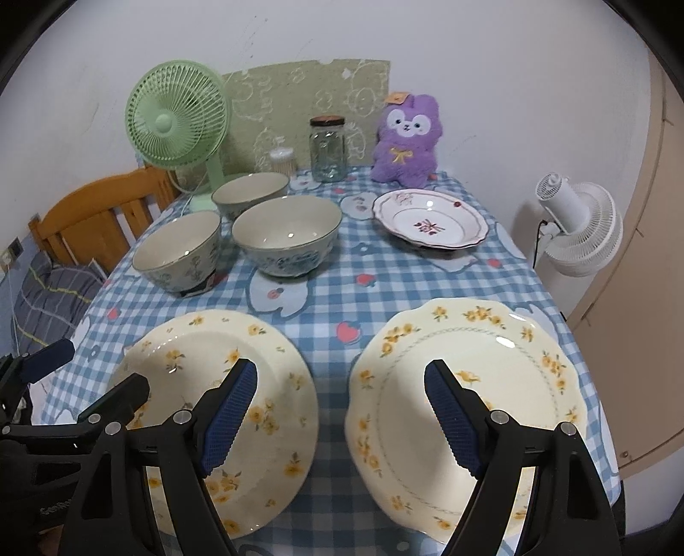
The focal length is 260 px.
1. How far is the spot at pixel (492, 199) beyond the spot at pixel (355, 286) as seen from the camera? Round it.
It's 34 cm deeper.
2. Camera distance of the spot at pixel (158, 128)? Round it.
About 29 cm.
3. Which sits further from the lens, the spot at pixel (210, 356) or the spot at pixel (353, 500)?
The spot at pixel (210, 356) is the farther one.
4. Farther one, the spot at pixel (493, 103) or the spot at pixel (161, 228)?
The spot at pixel (493, 103), it's more distant.
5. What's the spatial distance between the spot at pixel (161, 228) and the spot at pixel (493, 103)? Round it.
~75 cm
